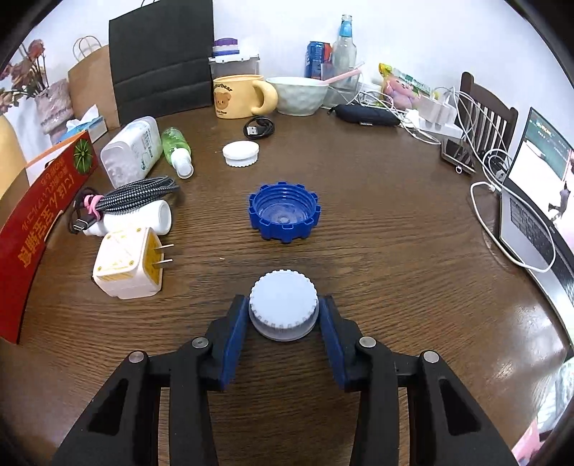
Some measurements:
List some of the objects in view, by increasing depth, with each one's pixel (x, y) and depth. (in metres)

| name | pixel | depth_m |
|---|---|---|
| white power adapter | [130, 262] | 0.108 |
| blue plastic cap | [283, 211] | 0.159 |
| clear plastic bottle | [177, 151] | 0.206 |
| yellow bear mug | [237, 96] | 0.310 |
| white bowl | [299, 96] | 0.315 |
| black pouch | [350, 113] | 0.337 |
| white power adapter | [436, 117] | 0.361 |

